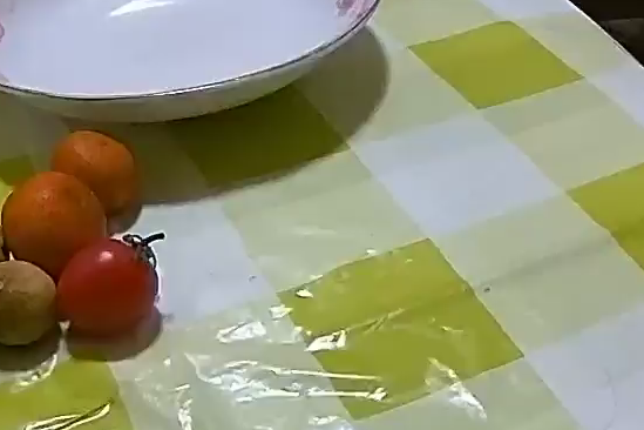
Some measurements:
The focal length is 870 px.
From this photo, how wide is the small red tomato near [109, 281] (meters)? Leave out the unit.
0.029
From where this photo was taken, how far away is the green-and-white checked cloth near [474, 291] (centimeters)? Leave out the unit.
25.6
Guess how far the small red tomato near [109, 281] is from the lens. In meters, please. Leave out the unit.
0.247
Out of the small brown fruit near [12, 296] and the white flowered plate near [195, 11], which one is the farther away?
white flowered plate
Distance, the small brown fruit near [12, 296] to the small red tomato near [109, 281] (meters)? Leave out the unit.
0.029
